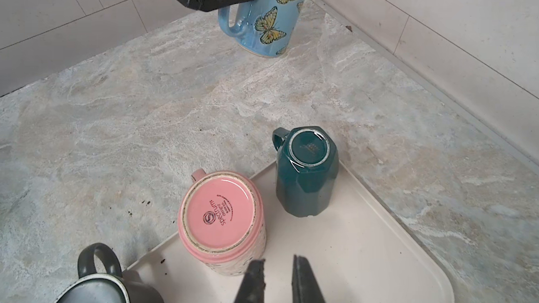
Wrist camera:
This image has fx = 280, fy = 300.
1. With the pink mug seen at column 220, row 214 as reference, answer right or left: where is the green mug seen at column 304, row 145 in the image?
right
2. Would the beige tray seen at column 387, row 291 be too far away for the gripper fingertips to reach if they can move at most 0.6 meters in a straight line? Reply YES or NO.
NO
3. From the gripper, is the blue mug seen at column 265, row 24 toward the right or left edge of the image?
left
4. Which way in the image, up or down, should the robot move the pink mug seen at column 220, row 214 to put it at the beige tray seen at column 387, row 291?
down
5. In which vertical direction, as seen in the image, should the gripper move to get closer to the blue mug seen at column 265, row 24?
up
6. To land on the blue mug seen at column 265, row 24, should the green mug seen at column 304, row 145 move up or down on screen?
up
